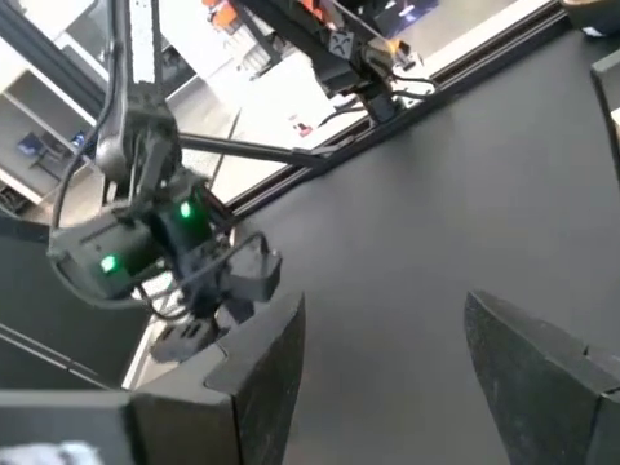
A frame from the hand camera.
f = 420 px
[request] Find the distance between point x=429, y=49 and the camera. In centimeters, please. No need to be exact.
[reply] ~290 cm.
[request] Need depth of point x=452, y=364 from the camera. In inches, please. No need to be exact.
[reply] ~14 in.
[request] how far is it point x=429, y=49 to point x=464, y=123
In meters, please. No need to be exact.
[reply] ~2.67 m.
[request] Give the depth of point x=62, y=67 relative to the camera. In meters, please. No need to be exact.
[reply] ~0.63 m.
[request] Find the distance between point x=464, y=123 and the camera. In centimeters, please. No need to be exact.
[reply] ~57 cm.
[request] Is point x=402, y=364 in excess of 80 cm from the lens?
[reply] No.
